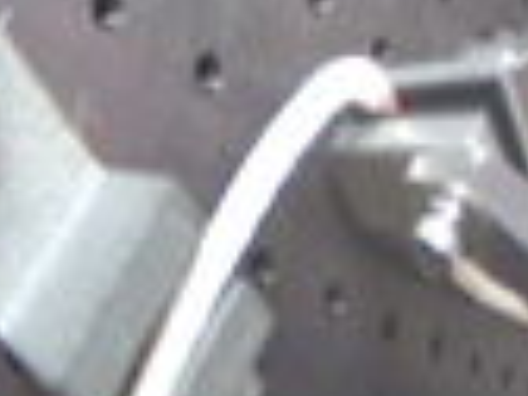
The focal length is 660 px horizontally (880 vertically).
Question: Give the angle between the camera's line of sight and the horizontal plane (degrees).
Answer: 49

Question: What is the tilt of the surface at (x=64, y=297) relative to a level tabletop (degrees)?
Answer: 89

